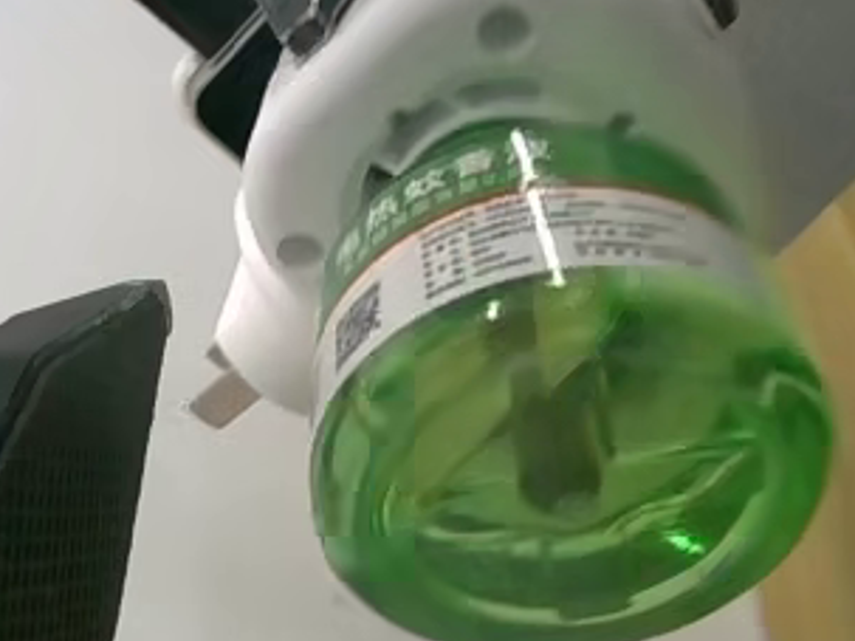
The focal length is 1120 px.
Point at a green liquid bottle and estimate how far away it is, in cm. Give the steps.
Pixel: (577, 416)
Endpoints: (320, 389), (822, 389)
Span in pixels = 822 - 320 = 502 px
Physical span: about 4.4 cm
Distance = focal length * physical span / span in pixels = 1120 * 4.4 / 502 = 9.8 cm
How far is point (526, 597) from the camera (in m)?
0.105
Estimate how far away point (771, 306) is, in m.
0.097
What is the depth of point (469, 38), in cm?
11.8
